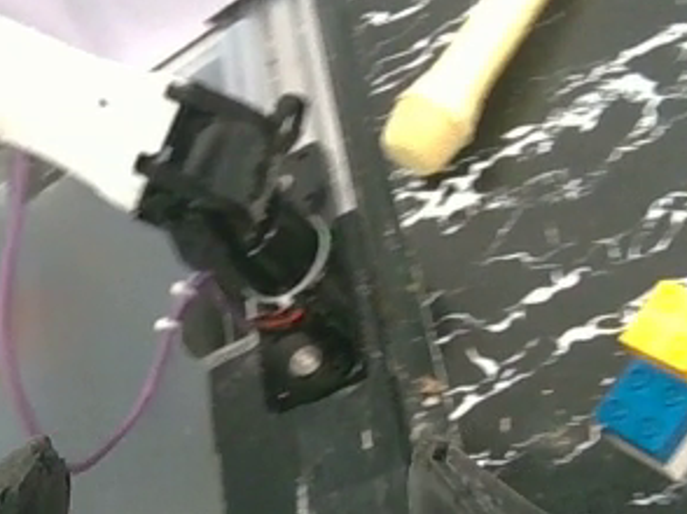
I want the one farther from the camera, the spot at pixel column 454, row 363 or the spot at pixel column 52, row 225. The spot at pixel column 52, row 225.
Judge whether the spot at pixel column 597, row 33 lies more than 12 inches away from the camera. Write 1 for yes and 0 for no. 1
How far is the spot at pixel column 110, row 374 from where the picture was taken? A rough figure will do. 26 inches.
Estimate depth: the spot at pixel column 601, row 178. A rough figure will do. 20 inches.
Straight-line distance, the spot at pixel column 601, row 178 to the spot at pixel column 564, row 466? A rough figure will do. 6 inches.
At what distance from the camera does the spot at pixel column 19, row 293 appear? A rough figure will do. 31 inches.
